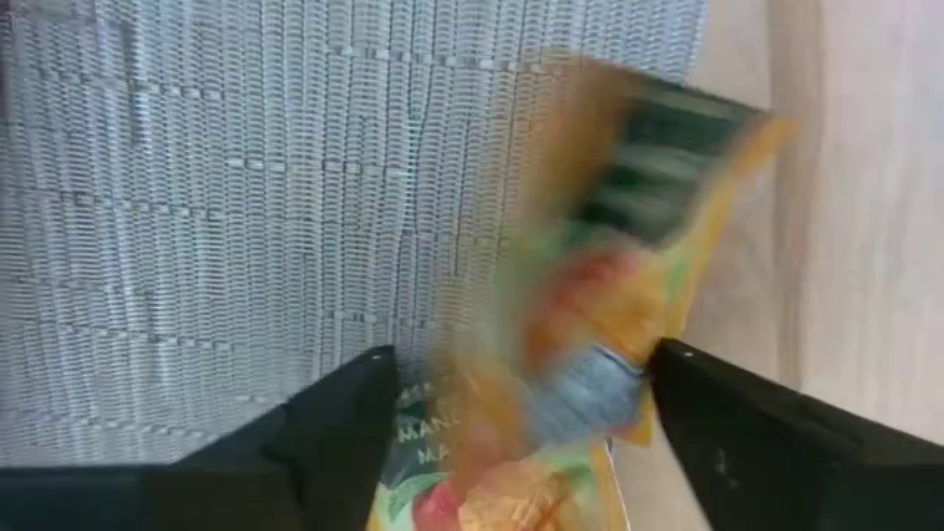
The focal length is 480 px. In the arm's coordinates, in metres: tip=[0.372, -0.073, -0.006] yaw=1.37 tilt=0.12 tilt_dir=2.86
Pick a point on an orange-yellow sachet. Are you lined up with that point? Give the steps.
Orange-yellow sachet: at (592, 295)
Going straight down, the gripper lands at: (520, 353)
Offset right in the image: about 0.012 m
Offset up in the image: about 0.018 m
Image right, in the arm's axes = (cos(yaw), sin(yaw)) = (cos(1.37), sin(1.37)) = (0.199, 0.980)
Image up, in the arm's axes = (-sin(yaw), cos(yaw)) = (-0.980, 0.199)
Move = offset right * image right + offset up * image up = 0.012 * (0.199, 0.980) + 0.018 * (-0.980, 0.199) = (-0.015, 0.015) m
Target = tip + move = (0.372, -0.073) + (-0.015, 0.015) = (0.357, -0.058) m
Length of the move = sqrt((-0.015)^2 + 0.015^2) = 0.021 m
Lined up (within 0.02 m)? 0.021 >= 0.02, so no
